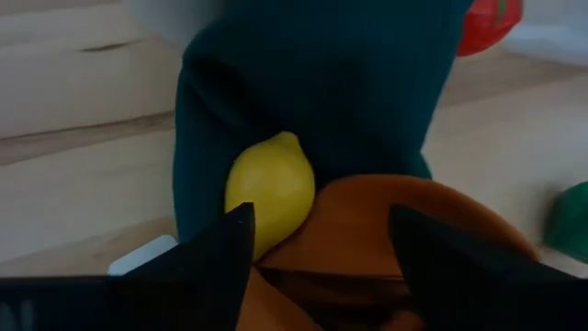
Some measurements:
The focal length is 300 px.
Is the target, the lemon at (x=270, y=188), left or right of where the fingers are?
left
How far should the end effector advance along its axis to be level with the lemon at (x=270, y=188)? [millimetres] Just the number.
13
